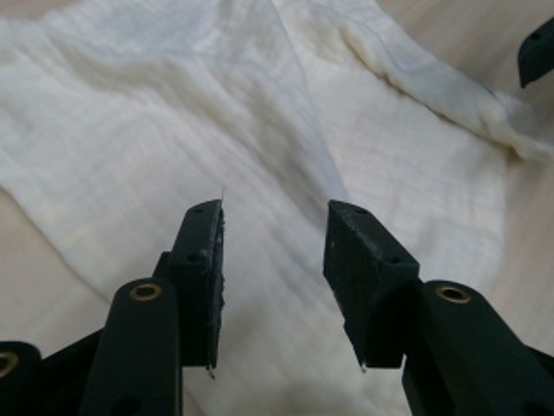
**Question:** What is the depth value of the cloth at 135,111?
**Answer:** Depth: 0.188 m.

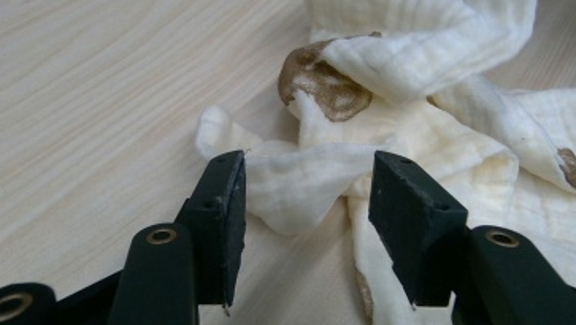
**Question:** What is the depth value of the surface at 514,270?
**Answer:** Depth: 0.058 m.

